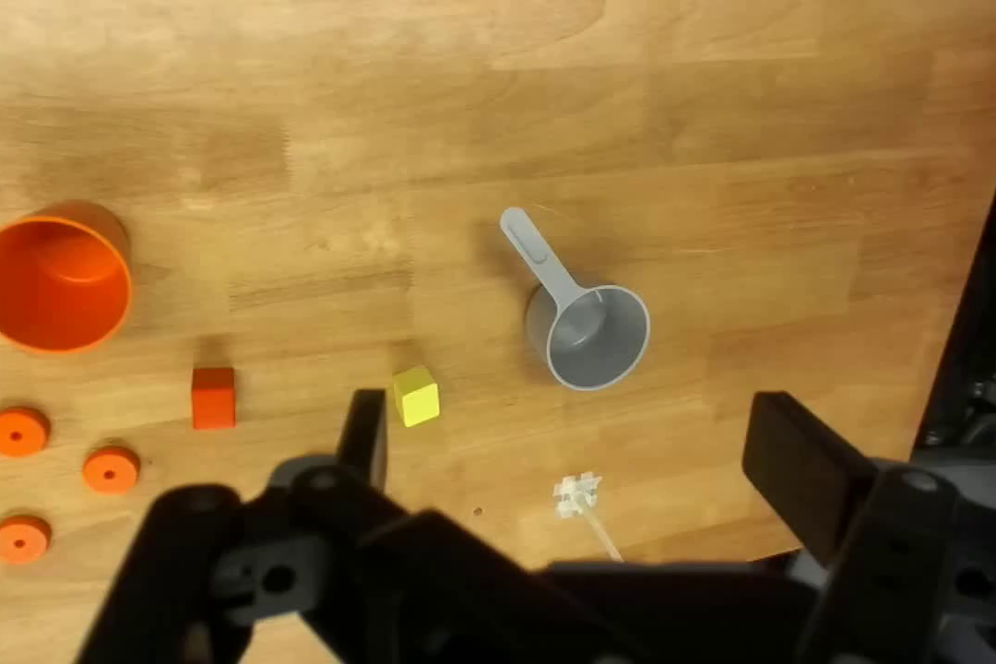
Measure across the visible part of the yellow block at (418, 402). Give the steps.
Actual size ≈ 4.3 cm
Endpoints: (408, 369), (424, 422)
Size in the image = √((424 − 408)² + (422 − 369)²) = 55 px
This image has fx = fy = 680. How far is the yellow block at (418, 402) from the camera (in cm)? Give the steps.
Distance from the camera = focal length × actual size / size in the image = 680 × 4.3 / 55 = 53.2 cm
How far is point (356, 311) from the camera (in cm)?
50.4
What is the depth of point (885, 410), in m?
0.72
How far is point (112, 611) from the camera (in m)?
0.09
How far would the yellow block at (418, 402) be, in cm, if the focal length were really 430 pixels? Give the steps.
Distance from the camera = focal length × actual size / size in the image = 430 × 4.3 / 55 = 33.6 cm
